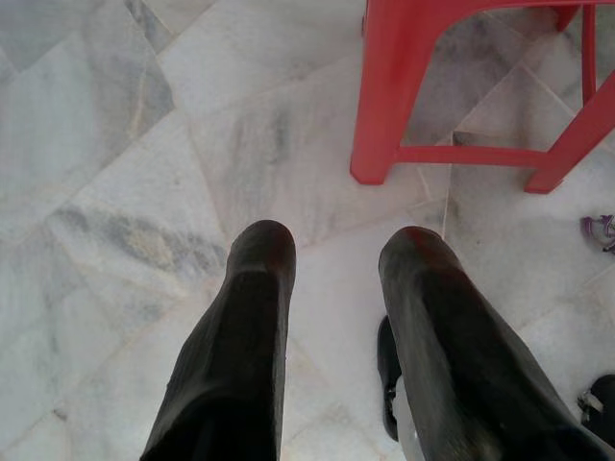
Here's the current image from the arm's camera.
Query: Which of the spot at pixel (506, 305) and the spot at pixel (28, 441) is the camera farther from?
Result: spot at pixel (28, 441)
Query: What depth would a depth sensor at the camera report for the spot at pixel (71, 352) (mm)? Number only.
Result: 734
Query: camera to the spot at pixel (597, 185) distance pls
I need it in mm. Number only.
Result: 627
Query: Estimate depth: the spot at pixel (345, 377). I need it in mm. Number only.
Result: 640
Query: How far off is the spot at pixel (256, 200) from whoever took this picture (mm)? Number only.
Result: 714
Query: Checking: how far is the spot at pixel (506, 305) from the spot at pixel (28, 441) (mm)? Number only.
Result: 887
Query: Please report the distance between the lens and the spot at pixel (33, 169). I need it in mm. Number only.
Result: 824
